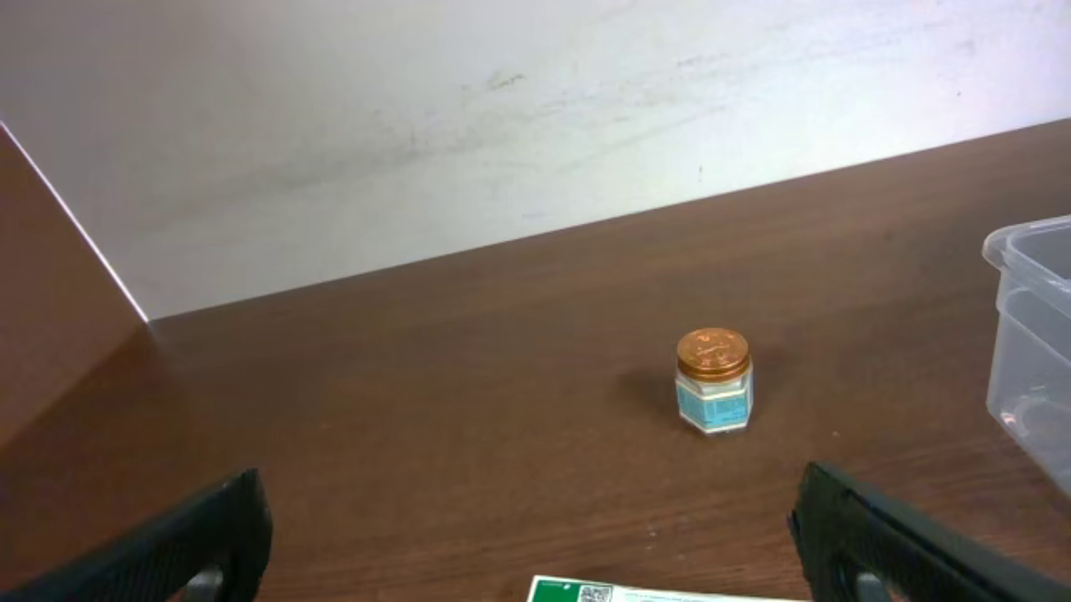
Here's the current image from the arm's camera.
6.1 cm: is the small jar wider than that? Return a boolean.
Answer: False
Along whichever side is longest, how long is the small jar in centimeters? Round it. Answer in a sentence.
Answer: I'd say 6 cm.
